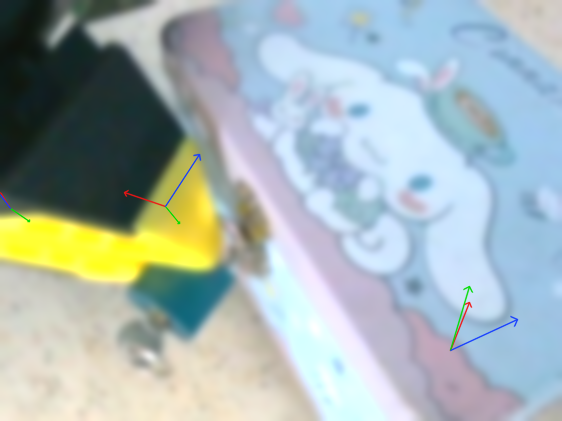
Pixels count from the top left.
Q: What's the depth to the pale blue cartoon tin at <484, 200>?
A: 19.7cm.
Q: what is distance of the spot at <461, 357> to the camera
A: 16.8cm.
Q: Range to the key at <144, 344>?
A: 18.7cm.
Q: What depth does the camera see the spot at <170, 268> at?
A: 19.0cm.
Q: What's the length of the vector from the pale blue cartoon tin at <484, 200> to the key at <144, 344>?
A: 11.3cm.
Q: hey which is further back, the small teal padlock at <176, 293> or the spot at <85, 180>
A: The small teal padlock at <176, 293>.
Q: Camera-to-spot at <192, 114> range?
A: 22.4cm.
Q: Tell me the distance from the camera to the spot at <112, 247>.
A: 18.1cm.
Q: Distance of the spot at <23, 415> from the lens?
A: 24.0cm.
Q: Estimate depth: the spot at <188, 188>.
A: 18.4cm.
